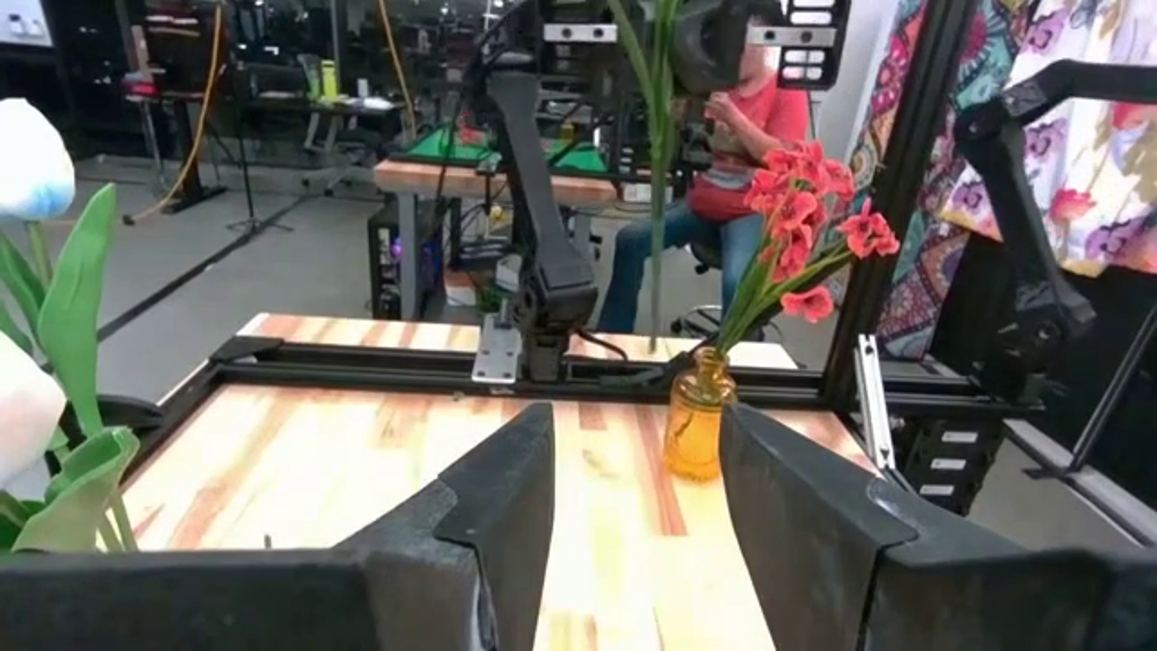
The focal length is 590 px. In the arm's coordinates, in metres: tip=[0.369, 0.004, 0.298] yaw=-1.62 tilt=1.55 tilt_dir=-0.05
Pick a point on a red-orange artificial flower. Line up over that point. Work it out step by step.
Red-orange artificial flower: pixel (808, 304)
Going straight down, the gripper lands: below the image
Offset right in the image ≈ 0.166 m
Offset up in the image ≈ 0.330 m
Image right, in the arm's axes = (cos(yaw), sin(yaw)) = (cos(-1.62), sin(-1.62)) = (-0.049, -0.999)
Image up, in the arm's axes = (-sin(yaw), cos(yaw)) = (0.999, -0.049)
Move = offset right * image right + offset up * image up = 0.166 * (-0.049, -0.999) + 0.330 * (0.999, -0.049) = (0.322, -0.182) m
New position = tip + move = (0.369, 0.004) + (0.322, -0.182) = (0.691, -0.178) m
Length of the move = sqrt(0.322^2 + (-0.182)^2) = 0.370 m
Lined up before the move (within 0.02 m)? 0.370 >= 0.02, so no
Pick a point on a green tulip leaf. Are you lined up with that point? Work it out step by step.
Green tulip leaf: pixel (18, 277)
Going straight down, the gripper lands: below the image
Offset right in the image ≈ -0.234 m
Offset up in the image ≈ 0.125 m
Image right, in the arm's axes = (cos(yaw), sin(yaw)) = (cos(-1.62), sin(-1.62)) = (-0.049, -0.999)
Image up, in the arm's axes = (-sin(yaw), cos(yaw)) = (0.999, -0.049)
Move = offset right * image right + offset up * image up = -0.234 * (-0.049, -0.999) + 0.125 * (0.999, -0.049) = (0.136, 0.228) m
New position = tip + move = (0.369, 0.004) + (0.136, 0.228) = (0.505, 0.232) m
Length of the move = sqrt(0.136^2 + 0.228^2) = 0.265 m
Lined up (within 0.02 m)? 0.265 >= 0.02, so no
